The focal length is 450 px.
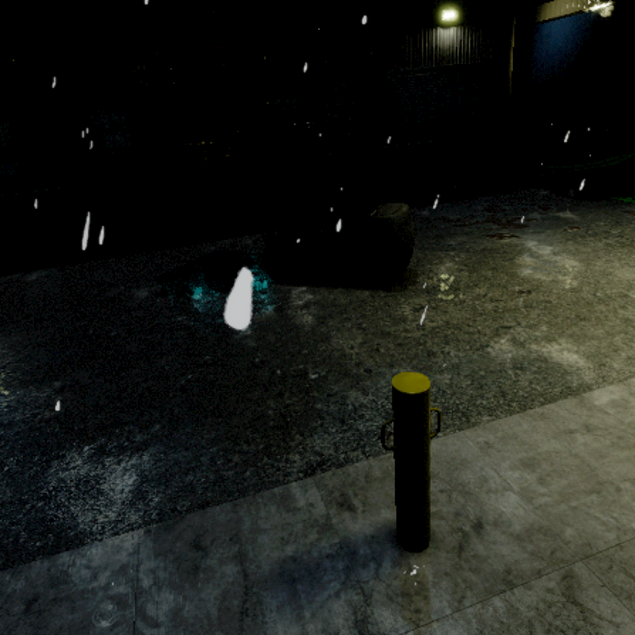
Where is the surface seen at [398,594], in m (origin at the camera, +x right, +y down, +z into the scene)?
(0.47, 1.59, 2.81)

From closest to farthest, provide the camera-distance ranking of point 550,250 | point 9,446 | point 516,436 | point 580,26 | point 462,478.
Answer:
point 462,478, point 516,436, point 9,446, point 550,250, point 580,26

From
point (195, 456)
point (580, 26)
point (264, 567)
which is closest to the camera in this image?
point (264, 567)

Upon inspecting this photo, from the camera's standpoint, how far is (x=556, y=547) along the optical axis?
301 cm

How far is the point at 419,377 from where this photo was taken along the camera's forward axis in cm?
264

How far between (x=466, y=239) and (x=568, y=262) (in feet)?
6.95

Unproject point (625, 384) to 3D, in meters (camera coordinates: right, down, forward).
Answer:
(2.88, 0.60, 4.42)

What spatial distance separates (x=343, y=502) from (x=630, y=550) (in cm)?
178

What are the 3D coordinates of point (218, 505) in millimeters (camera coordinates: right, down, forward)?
(-785, 1450, 3683)

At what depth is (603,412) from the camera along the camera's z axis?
4.09 m

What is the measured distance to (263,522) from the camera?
333cm

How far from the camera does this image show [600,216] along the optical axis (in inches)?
398

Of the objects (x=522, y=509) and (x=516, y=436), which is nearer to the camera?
(x=522, y=509)

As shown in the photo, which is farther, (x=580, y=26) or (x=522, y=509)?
(x=580, y=26)

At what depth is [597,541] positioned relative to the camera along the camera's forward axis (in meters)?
3.02

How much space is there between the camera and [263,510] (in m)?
3.42

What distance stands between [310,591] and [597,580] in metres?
1.66

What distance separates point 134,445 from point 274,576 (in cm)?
209

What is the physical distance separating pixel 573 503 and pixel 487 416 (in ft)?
3.80

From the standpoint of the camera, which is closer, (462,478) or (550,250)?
(462,478)

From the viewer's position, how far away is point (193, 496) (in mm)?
3777

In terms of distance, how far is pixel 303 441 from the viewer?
14.0ft

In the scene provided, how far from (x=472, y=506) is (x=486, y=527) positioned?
0.18m
